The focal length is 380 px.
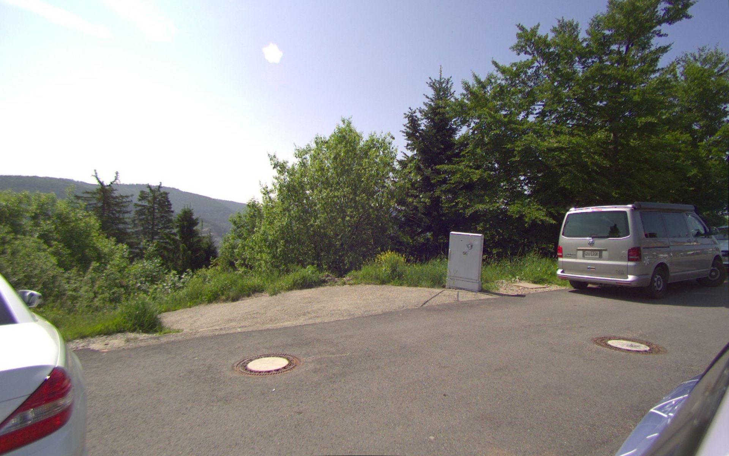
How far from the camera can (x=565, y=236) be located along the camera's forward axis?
29.5 feet

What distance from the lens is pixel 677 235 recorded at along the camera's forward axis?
8.33 m

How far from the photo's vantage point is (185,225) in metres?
32.0

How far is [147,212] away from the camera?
5300 cm

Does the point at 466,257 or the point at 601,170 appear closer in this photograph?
the point at 466,257

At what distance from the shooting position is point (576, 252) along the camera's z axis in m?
8.63

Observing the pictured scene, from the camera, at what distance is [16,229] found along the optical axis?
40.7 feet

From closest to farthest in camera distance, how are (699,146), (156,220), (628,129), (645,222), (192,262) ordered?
(645,222)
(628,129)
(699,146)
(192,262)
(156,220)

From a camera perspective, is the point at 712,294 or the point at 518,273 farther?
the point at 518,273

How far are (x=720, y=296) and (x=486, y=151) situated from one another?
864 centimetres

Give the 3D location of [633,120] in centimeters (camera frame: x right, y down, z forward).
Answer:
(860, -312, 1185)

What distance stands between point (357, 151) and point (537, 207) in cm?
734

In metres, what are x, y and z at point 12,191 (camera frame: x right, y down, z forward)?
(-12.73, -1.14, 13.82)

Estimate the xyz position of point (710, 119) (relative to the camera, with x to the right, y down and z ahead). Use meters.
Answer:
(15.70, -4.47, 16.88)

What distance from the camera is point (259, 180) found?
16.9 meters

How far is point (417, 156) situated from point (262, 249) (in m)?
7.71

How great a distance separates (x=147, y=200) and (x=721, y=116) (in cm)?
5847

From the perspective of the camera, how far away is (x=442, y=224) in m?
17.7

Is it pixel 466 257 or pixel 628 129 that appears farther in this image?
pixel 628 129

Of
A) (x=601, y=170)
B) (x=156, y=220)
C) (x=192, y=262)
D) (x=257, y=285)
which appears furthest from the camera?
(x=156, y=220)

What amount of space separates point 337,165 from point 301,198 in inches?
115

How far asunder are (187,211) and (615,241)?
31900 mm

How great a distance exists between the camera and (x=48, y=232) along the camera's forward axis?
1317cm
